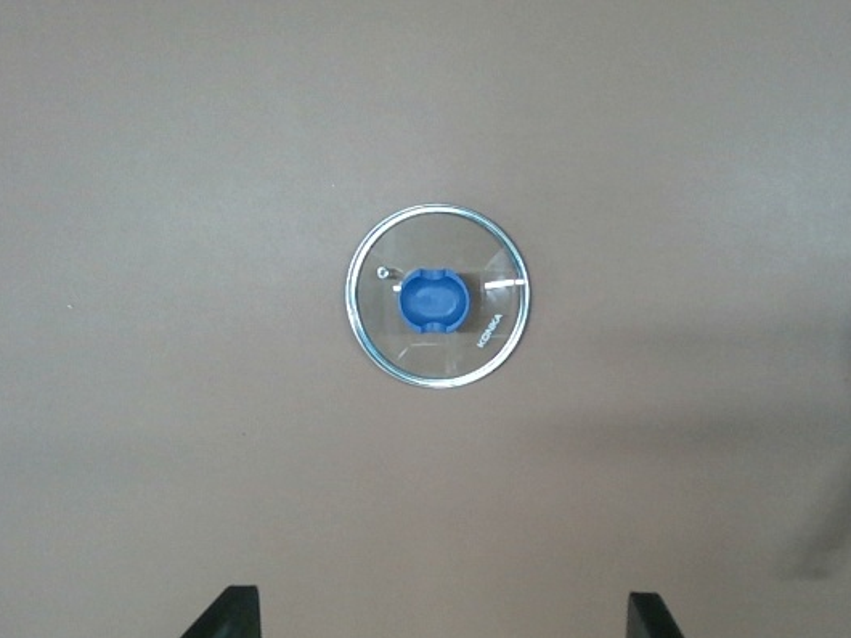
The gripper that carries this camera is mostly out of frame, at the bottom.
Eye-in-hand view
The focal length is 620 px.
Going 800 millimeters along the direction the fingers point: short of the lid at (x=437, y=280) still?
No.
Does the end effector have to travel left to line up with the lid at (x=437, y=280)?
Yes.
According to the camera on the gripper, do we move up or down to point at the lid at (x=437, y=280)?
Up.
